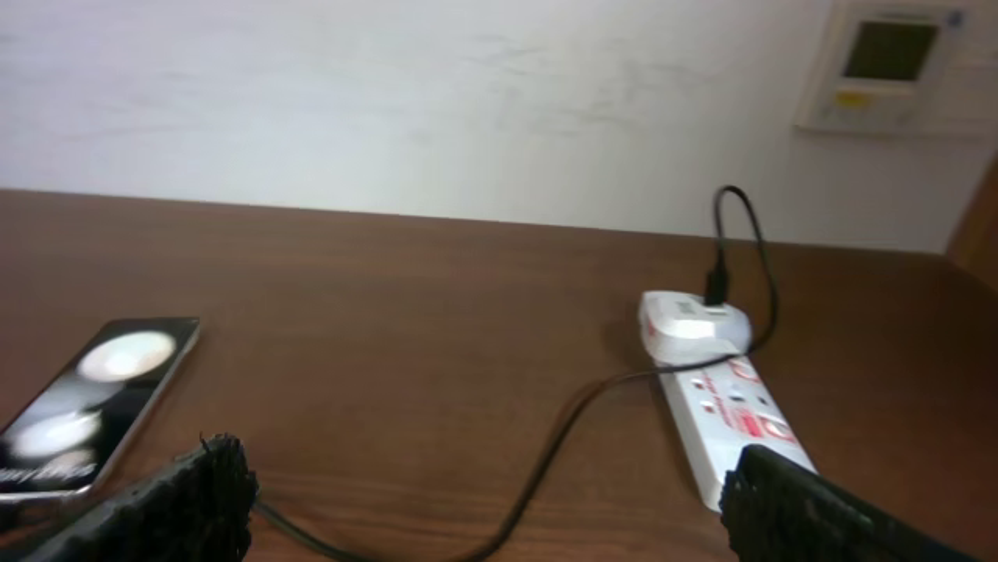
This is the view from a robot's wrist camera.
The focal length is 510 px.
Query: From the wrist camera view, how far is the white adapter from the fingertips? [m] A rough figure will do.
Result: 0.27
Query: How far in front of the tool tip does the phone sit along the approach axis, ignoring sideways offset? [m] A rough figure will do.
Result: 0.15
Query: Looking down from my wrist, is the phone off to my left? (yes/no)
Result: yes
